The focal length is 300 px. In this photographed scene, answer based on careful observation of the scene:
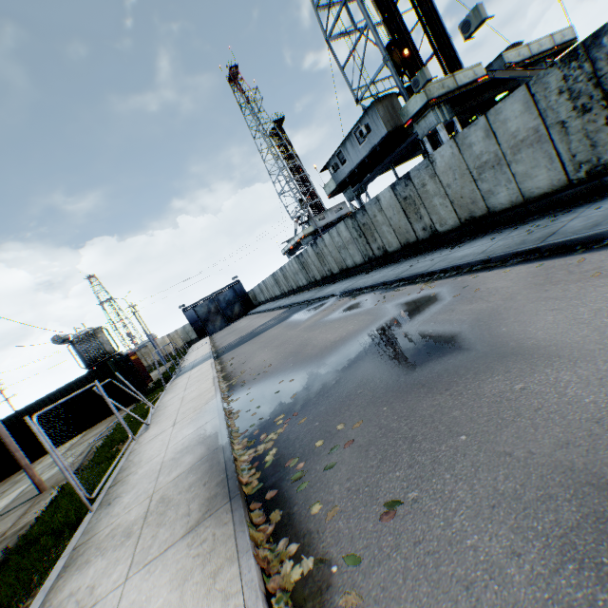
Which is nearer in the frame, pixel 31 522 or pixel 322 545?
pixel 322 545

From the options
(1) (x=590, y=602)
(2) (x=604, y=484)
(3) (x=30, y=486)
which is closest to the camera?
(1) (x=590, y=602)

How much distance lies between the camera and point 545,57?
18547 millimetres

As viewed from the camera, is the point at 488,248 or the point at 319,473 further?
the point at 488,248

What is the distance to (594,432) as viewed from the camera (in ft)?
8.05

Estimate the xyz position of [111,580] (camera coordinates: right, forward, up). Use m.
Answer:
(-2.28, 3.60, -3.28)

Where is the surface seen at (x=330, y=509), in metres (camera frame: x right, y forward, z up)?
(0.27, 3.14, -2.13)

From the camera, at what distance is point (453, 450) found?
3.02 m

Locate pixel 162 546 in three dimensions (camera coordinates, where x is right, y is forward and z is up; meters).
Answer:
(-1.71, 3.69, -2.95)

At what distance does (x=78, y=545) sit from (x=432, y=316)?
7580 millimetres

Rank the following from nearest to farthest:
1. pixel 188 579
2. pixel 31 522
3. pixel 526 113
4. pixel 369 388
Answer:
pixel 188 579, pixel 369 388, pixel 31 522, pixel 526 113

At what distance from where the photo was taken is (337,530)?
9.39 feet

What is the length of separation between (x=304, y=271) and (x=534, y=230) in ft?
69.0

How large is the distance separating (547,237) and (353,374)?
5424 millimetres

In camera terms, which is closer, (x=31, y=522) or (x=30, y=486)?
(x=31, y=522)

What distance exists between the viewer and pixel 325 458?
3980 millimetres

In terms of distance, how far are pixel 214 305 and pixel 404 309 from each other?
48.8 m

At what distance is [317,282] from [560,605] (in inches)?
995

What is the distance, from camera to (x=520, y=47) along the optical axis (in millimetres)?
17531

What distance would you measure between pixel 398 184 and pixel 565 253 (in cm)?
836

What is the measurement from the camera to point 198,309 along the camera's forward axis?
172ft

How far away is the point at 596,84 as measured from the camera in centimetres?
684

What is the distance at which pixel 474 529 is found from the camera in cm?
225
